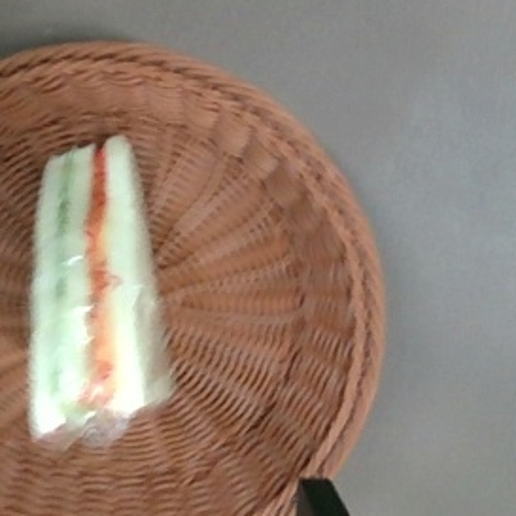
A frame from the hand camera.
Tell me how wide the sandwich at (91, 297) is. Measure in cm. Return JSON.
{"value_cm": 6}

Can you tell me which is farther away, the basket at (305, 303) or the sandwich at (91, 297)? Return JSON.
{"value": "basket"}

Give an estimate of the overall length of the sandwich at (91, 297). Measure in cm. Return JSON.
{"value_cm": 15}

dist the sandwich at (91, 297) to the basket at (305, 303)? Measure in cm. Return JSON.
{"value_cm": 14}

